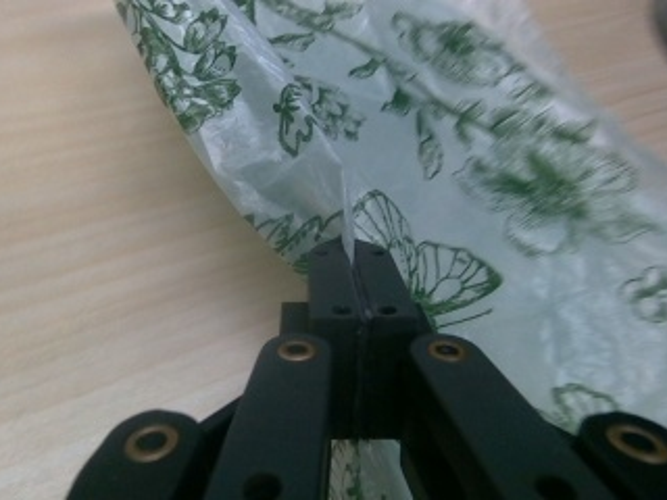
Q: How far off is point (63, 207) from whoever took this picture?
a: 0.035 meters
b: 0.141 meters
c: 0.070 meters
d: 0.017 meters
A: b
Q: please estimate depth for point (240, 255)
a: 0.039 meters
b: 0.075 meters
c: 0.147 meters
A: c
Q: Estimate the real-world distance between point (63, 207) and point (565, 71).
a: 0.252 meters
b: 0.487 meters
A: a
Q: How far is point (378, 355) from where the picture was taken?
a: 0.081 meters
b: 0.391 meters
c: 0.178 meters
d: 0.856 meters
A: a
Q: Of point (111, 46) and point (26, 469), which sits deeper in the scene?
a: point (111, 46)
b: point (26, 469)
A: a
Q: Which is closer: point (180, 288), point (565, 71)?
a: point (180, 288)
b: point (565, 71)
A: a
